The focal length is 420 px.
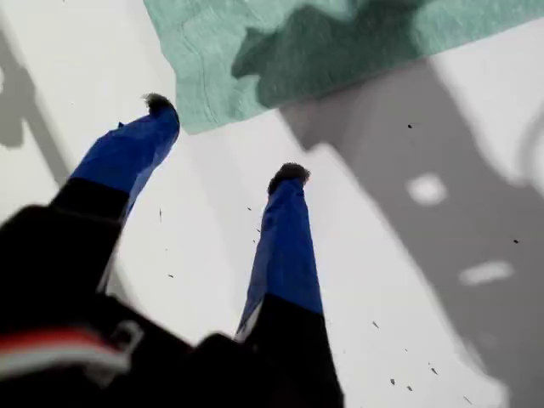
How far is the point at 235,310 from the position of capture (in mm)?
280

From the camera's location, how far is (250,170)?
0.717 feet

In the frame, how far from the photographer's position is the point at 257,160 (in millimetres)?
213

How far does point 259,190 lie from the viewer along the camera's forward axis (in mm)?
222
